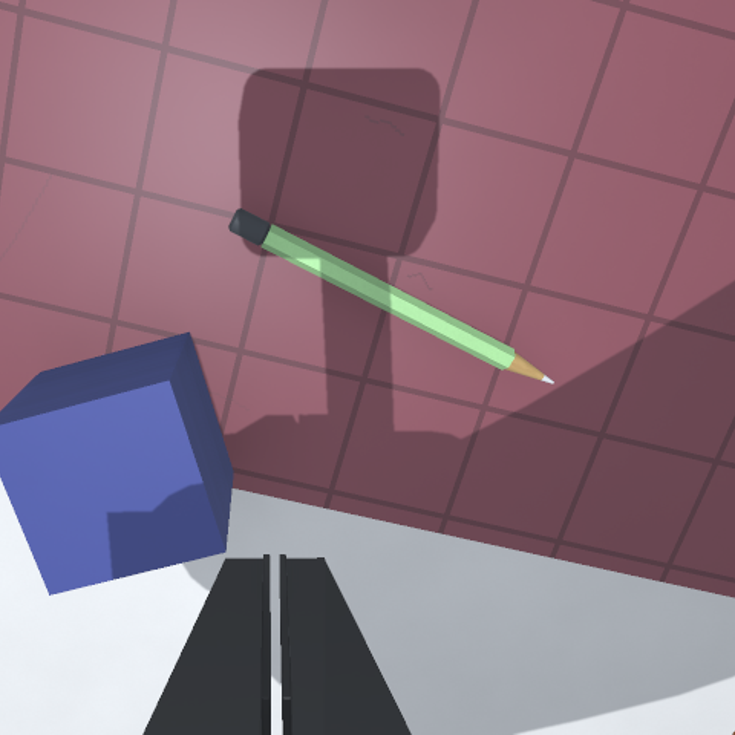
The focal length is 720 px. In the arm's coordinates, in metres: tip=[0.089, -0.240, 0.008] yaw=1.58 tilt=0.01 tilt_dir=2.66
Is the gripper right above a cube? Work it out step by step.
Cube: pixel (115, 464)
Where the gripper would land: (270, 392)
Error right in the image ≈ -0.041 m
Error up in the image ≈ -0.002 m
Image right, in the arm's axes = (cos(yaw), sin(yaw)) = (cos(1.58), sin(1.58)) = (-0.009, 1.000)
Image up, in the arm's axes = (-sin(yaw), cos(yaw)) = (-1.000, -0.009)
Move = error right · image right + error up · image up = -0.041 · (-0.009, 1.000) + (-0.002) · (-1.000, -0.009) = (0.002, -0.041) m
New position = tip + move = (0.089, -0.240) + (0.002, -0.041) = (0.091, -0.281) m
Length of the move = √(0.002² + (-0.041)²) = 0.041 m
Lined up (within 0.02 m)? 0.041 ≥ 0.02, so no
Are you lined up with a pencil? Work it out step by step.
Pencil: pixel (380, 294)
Where the gripper would land: (270, 392)
Error right in the image ≈ 0.033 m
Error up in the image ≈ 0.033 m
Image right, in the arm's axes = (cos(yaw), sin(yaw)) = (cos(1.58), sin(1.58)) = (-0.009, 1.000)
Image up, in the arm's axes = (-sin(yaw), cos(yaw)) = (-1.000, -0.009)
Move = error right · image right + error up · image up = 0.033 · (-0.009, 1.000) + 0.033 · (-1.000, -0.009) = (-0.033, 0.033) m
New position = tip + move = (0.089, -0.240) + (-0.033, 0.033) = (0.056, -0.207) m
Length of the move = √((-0.033)² + 0.033²) = 0.047 m
Lined up (within 0.02 m)? 0.047 ≥ 0.02, so no
